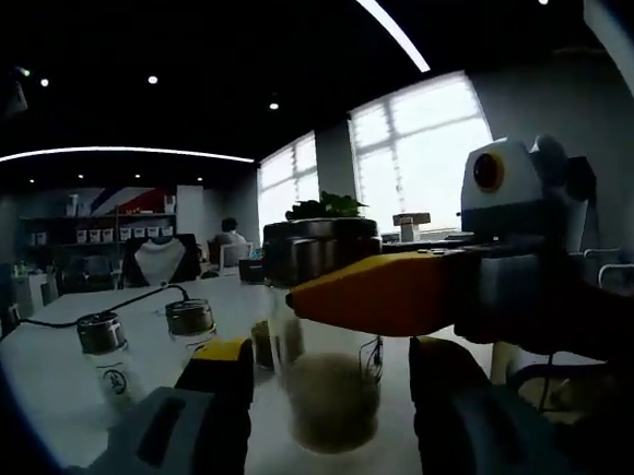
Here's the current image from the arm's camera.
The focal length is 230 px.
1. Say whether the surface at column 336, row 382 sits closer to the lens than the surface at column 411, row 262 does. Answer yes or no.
No
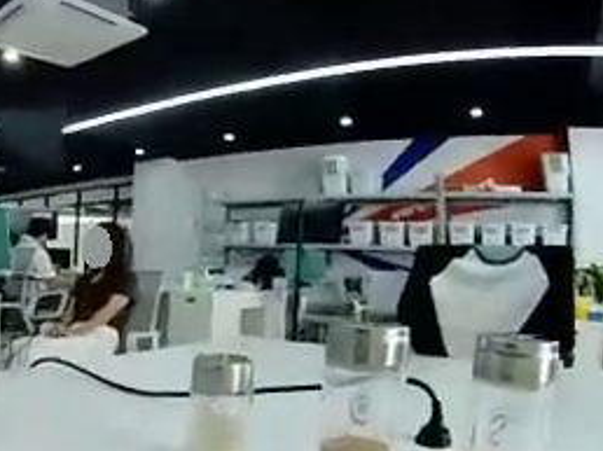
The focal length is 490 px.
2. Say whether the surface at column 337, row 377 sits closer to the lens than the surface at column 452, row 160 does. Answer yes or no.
Yes
